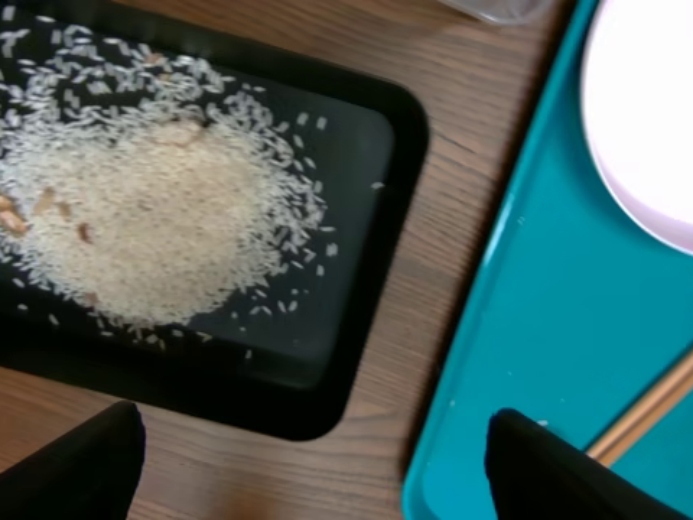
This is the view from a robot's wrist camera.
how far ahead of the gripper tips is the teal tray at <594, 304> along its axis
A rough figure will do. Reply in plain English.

Approximately 16 cm.

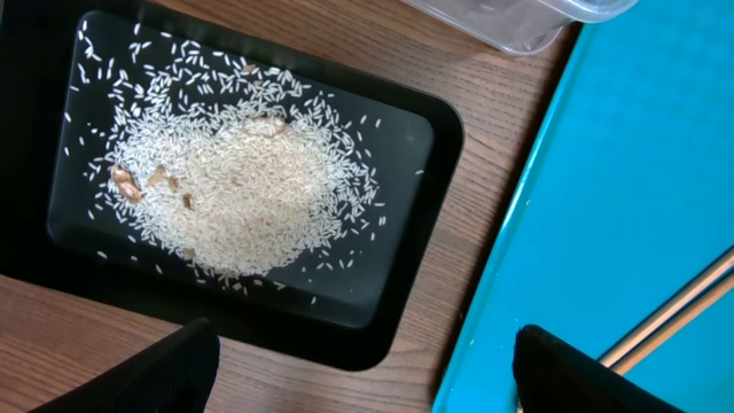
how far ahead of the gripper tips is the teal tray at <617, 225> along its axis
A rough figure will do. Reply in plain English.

Approximately 17 cm.

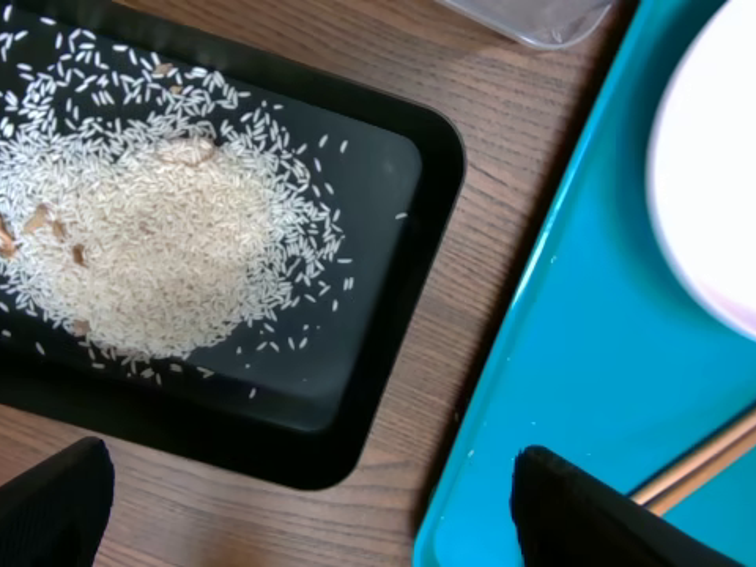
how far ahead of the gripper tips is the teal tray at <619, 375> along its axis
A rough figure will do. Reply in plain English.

Approximately 15 cm.

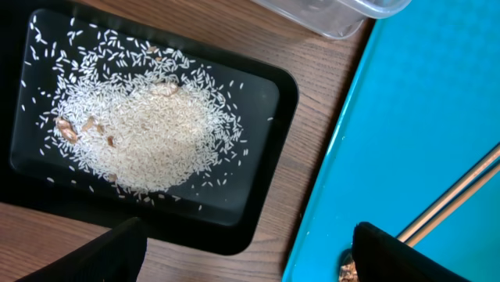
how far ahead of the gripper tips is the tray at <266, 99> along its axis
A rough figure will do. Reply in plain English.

Approximately 18 cm.

